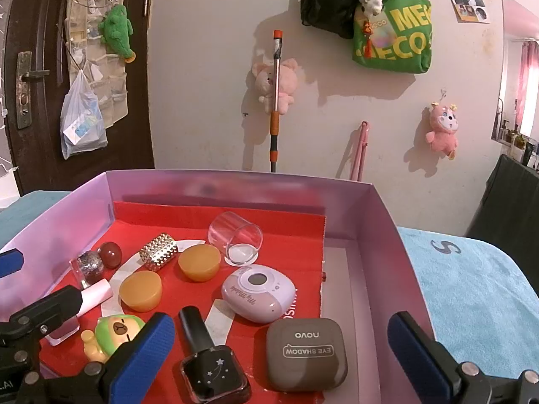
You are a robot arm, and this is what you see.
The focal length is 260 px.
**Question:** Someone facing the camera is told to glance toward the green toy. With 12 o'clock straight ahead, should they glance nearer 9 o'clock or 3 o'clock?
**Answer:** 3 o'clock.

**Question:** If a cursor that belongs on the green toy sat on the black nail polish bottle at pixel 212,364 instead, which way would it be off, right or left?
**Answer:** Right.

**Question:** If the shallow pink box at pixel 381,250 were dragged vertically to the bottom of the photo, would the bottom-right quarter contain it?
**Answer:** Yes.

